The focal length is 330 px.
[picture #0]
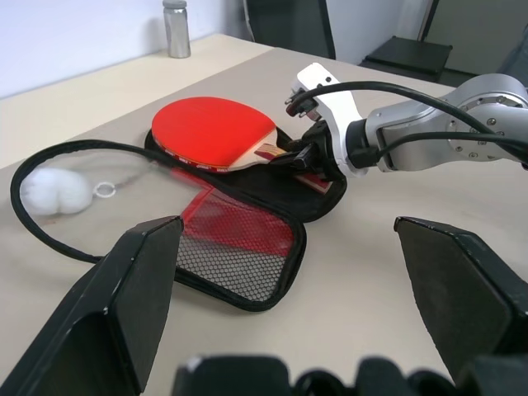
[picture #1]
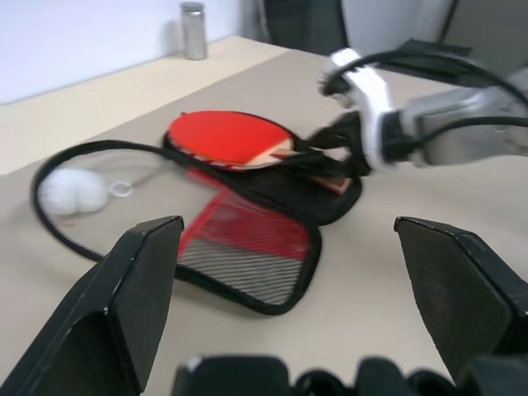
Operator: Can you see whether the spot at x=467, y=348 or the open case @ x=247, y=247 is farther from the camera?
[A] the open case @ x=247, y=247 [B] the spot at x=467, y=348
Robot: A
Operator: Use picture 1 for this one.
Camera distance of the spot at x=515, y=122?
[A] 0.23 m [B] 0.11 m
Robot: A
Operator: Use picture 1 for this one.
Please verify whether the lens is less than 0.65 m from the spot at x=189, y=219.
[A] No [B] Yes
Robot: B
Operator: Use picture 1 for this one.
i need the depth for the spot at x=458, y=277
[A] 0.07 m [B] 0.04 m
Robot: A
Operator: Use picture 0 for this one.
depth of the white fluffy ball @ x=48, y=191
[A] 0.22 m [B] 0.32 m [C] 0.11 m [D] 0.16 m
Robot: B
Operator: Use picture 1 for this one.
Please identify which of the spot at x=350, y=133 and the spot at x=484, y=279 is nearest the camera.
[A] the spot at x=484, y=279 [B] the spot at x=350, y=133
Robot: A
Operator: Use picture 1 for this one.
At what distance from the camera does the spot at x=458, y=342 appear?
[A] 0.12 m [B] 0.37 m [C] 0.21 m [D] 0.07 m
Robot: D
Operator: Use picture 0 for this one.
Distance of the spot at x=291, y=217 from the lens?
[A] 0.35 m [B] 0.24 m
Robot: A
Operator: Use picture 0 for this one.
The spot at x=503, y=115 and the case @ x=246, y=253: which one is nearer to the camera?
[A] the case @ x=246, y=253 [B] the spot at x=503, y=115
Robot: B
